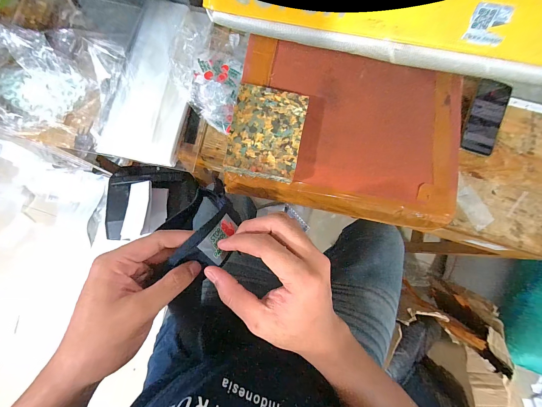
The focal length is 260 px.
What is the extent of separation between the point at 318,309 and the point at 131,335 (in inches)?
6.22

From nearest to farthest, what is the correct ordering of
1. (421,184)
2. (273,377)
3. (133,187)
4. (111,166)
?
(273,377) → (421,184) → (133,187) → (111,166)

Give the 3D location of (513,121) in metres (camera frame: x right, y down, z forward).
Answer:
(0.577, -0.195, 0.615)

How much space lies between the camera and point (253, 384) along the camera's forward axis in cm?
28.3

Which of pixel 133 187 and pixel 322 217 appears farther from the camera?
pixel 322 217

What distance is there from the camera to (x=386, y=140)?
446mm

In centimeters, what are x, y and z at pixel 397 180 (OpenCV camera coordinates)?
(21.0, -3.7, 42.8)

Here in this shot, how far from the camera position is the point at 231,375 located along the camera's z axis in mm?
283

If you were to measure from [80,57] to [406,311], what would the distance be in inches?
41.03

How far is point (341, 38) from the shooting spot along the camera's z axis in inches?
6.68

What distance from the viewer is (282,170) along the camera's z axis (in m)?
0.381

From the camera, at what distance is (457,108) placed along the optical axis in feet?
1.495

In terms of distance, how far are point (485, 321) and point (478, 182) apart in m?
0.517

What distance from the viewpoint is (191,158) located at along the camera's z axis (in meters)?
0.535

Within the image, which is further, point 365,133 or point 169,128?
point 169,128

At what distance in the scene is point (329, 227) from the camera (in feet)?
4.277

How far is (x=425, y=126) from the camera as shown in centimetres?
44.3

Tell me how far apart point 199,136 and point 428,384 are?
106.6cm

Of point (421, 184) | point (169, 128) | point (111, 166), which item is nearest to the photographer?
point (421, 184)

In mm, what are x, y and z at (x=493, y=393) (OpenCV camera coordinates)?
(606, 518, 706)

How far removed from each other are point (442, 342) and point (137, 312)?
45.91 inches

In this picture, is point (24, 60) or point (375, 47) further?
point (24, 60)

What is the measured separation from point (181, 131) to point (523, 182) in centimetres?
76.0
